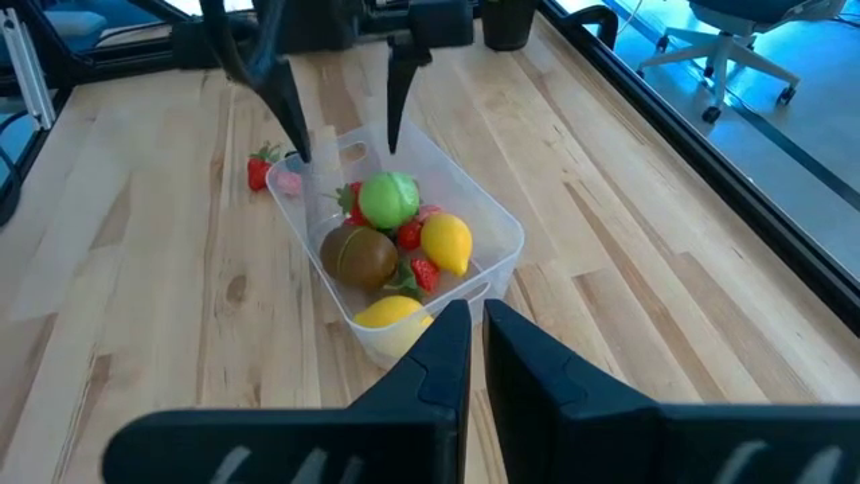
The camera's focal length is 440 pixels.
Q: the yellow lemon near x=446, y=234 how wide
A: 4.0 cm.
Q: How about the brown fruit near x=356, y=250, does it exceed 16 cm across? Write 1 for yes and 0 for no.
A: 0
